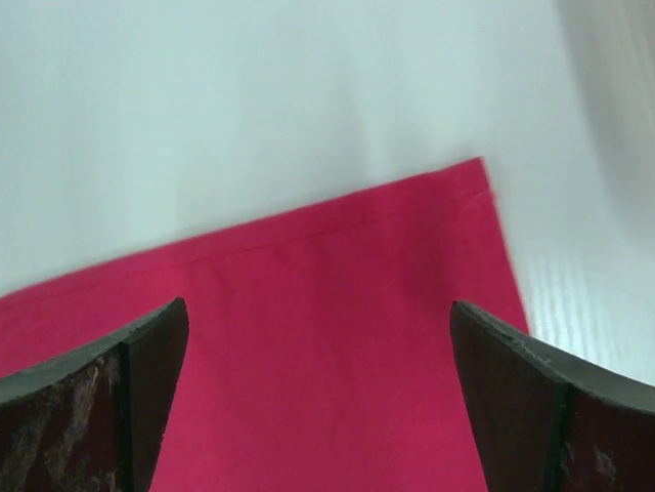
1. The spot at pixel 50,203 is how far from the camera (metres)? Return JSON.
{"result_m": 0.307}
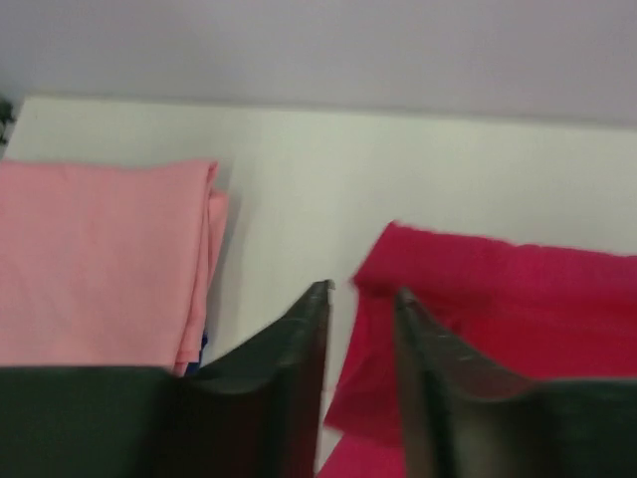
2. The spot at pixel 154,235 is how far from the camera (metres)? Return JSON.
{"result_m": 0.420}
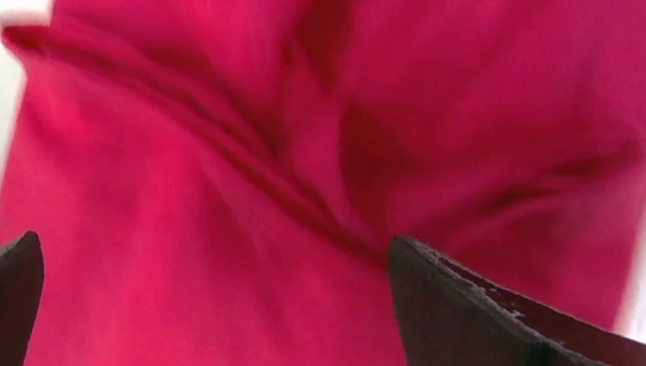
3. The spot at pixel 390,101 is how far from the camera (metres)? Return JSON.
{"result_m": 0.179}
